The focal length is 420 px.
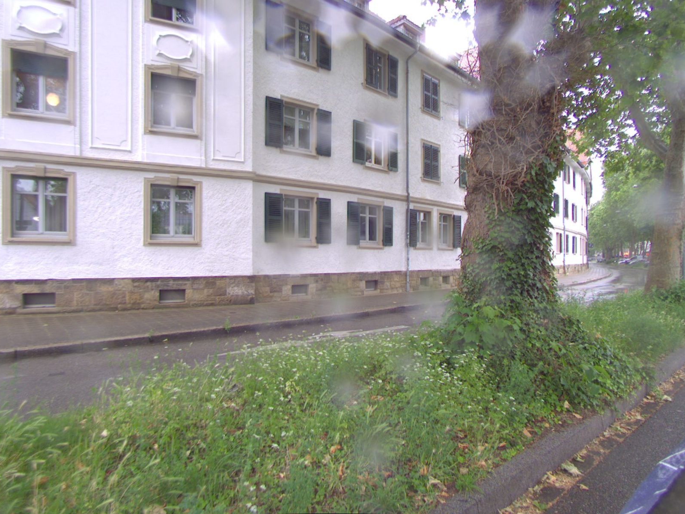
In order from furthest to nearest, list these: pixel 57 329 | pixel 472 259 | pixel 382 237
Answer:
pixel 382 237
pixel 57 329
pixel 472 259

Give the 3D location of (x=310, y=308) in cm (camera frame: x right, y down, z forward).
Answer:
(-90, 139, 1194)

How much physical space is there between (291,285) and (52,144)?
745cm

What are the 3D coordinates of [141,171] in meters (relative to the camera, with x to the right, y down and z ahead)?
(-5.48, -2.25, 11.42)

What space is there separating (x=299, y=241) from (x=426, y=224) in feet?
24.6

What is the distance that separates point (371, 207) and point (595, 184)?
46.8 m

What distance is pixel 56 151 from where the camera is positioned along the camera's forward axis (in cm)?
1050

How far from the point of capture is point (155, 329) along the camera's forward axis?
8.58 m

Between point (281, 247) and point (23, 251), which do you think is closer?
point (23, 251)

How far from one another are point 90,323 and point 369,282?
384 inches

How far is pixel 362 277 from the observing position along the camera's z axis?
51.9 ft

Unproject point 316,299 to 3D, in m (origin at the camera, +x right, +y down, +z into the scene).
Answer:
(-0.88, 1.38, 14.22)

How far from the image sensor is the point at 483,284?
4839 millimetres

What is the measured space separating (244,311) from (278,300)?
2.41 m

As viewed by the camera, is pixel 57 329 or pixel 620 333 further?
pixel 57 329

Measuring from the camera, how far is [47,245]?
10.5 metres

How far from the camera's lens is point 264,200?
43.6 ft

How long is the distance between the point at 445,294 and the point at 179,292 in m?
9.47

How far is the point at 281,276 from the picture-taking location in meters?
13.6

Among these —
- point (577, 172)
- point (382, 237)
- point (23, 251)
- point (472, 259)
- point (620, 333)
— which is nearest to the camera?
point (472, 259)

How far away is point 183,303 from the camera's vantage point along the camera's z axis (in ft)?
38.8

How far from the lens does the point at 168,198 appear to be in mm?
11935

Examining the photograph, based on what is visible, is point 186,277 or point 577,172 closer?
point 186,277
